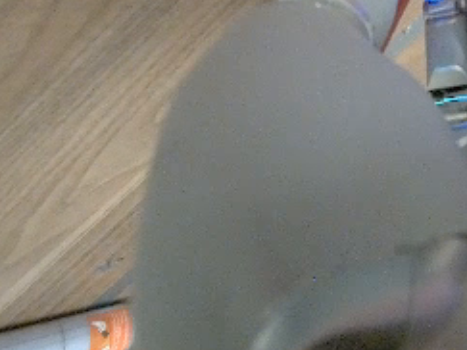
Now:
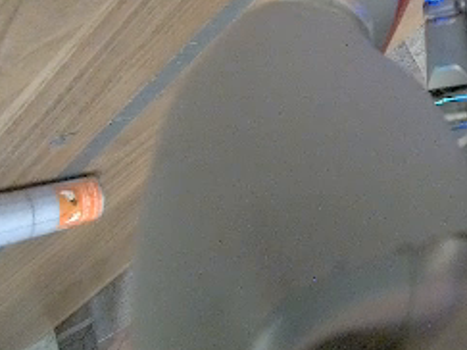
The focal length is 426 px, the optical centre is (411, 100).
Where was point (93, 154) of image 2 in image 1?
[131, 280]
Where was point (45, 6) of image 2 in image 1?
[132, 139]
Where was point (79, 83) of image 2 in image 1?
[140, 209]
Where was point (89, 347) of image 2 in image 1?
out of view
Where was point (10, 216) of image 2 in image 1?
out of view
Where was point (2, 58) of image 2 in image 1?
[80, 188]
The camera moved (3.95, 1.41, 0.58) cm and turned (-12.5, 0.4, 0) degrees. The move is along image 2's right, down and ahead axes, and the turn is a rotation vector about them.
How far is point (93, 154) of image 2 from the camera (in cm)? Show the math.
Match in image 1: (131, 280)
Lens distortion: small, but non-square pixels can throw off triangulation
Depth by eye ≈ 36.6 cm
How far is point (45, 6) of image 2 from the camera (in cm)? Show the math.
Match in image 1: (132, 139)
Lens distortion: small, but non-square pixels can throw off triangulation
Depth by eye ≈ 22.6 cm
